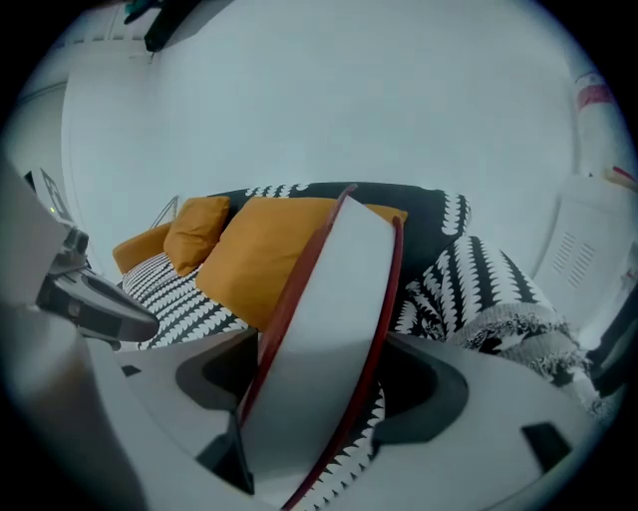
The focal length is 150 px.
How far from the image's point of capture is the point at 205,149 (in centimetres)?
57.2

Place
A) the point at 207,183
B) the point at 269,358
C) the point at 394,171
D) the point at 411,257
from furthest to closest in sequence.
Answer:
the point at 207,183 > the point at 394,171 > the point at 411,257 > the point at 269,358

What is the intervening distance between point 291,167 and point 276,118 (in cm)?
19.3

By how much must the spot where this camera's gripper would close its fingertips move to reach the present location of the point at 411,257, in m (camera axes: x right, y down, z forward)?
(0.200, -0.051, 0.175)

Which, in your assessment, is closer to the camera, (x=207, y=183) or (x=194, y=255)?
(x=194, y=255)

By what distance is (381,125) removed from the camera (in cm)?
33.7

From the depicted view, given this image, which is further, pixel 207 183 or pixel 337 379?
pixel 207 183

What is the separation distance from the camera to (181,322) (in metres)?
0.312

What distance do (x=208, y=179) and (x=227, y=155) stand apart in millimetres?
214

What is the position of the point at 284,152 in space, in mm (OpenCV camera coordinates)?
(-119, -380, 477)

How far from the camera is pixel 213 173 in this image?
631 millimetres

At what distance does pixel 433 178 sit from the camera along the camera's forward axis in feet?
1.119

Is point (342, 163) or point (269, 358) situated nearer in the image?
point (269, 358)

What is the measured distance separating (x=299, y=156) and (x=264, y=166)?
0.157 m

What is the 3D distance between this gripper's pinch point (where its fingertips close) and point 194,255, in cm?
55.3

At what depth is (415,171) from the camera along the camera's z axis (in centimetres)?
35.5

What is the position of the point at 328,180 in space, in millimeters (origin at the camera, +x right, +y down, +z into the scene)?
(37, -259, 473)

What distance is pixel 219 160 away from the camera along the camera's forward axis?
1.904 feet

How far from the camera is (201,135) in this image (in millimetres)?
537

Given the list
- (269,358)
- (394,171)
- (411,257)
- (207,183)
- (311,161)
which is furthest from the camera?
(207,183)

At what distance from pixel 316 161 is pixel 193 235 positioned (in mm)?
499

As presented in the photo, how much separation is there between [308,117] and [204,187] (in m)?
0.694

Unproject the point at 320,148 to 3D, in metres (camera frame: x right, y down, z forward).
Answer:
(0.010, -0.358, 0.433)

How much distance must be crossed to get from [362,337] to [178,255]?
25.30 inches

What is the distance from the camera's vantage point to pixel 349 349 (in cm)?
7.4

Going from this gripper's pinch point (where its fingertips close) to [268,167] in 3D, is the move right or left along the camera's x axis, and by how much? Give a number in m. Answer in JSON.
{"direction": "left", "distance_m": 0.184}

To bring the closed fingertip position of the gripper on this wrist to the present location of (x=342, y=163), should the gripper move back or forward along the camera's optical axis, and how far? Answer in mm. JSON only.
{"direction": "forward", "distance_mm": 327}
